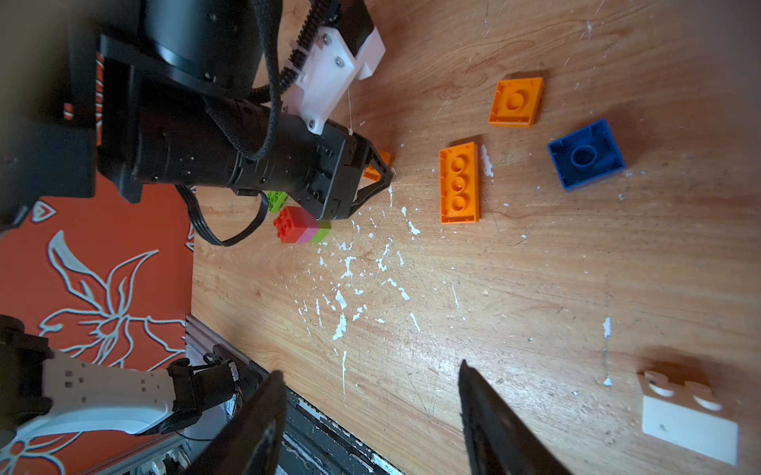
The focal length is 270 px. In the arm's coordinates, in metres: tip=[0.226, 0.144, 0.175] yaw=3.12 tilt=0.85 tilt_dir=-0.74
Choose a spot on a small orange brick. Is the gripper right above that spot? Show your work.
Small orange brick: pixel (519, 93)
Going straight down, the gripper lands at: (502, 307)
Gap right in the picture ≈ 0.018 m
Gap up in the picture ≈ 0.158 m
Picture right, in the arm's axes = (cos(yaw), sin(yaw)) = (cos(3.12), sin(3.12)) = (-1.000, 0.022)
Picture up, in the arm's axes = (-sin(yaw), cos(yaw)) = (-0.022, -1.000)
Move = gap right · picture right + gap up · picture up = 0.018 · (-1.000, 0.022) + 0.158 · (-0.022, -1.000) = (-0.021, -0.158) m
Target = tip + move = (0.226, 0.144) + (-0.021, -0.158) = (0.205, -0.014) m
Distance to move = √((-0.021)² + (-0.158)²) = 0.159 m
Lined up (within 0.02 m)? 0.159 ≥ 0.02, so no
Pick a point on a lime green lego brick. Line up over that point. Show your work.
Lime green lego brick: pixel (323, 231)
Going straight down, the gripper lands at: (502, 307)
Gap right in the picture ≈ -0.216 m
Gap up in the picture ≈ 0.064 m
Picture right, in the arm's axes = (cos(yaw), sin(yaw)) = (cos(3.12), sin(3.12)) = (-1.000, 0.022)
Picture up, in the arm's axes = (-sin(yaw), cos(yaw)) = (-0.022, -1.000)
Move = gap right · picture right + gap up · picture up = -0.216 · (-1.000, 0.022) + 0.064 · (-0.022, -1.000) = (0.215, -0.069) m
Target = tip + move = (0.226, 0.144) + (0.215, -0.069) = (0.441, 0.075) m
Distance to move = √(0.215² + (-0.069)²) = 0.226 m
Lined up before the move (within 0.02 m)? 0.226 ≥ 0.02, so no
